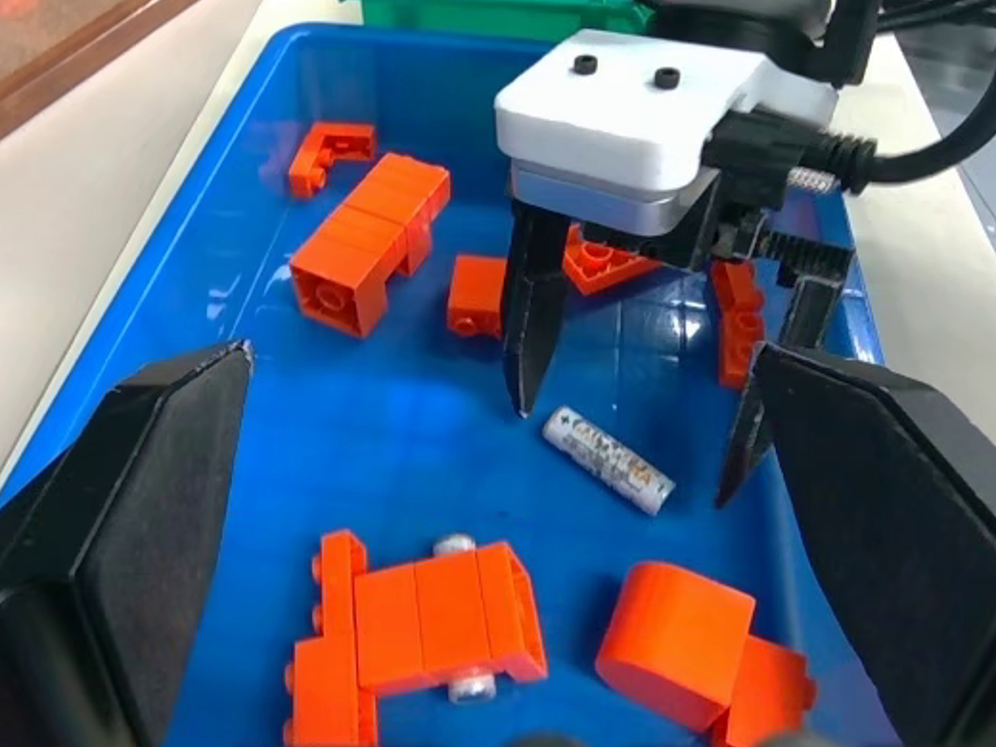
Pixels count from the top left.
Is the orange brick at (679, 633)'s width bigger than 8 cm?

no

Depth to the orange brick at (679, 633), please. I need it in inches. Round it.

Its depth is about 7 in.

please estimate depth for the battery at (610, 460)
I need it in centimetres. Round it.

Depth: 24 cm.

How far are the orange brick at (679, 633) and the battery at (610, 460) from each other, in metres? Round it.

Straight line: 0.06 m.

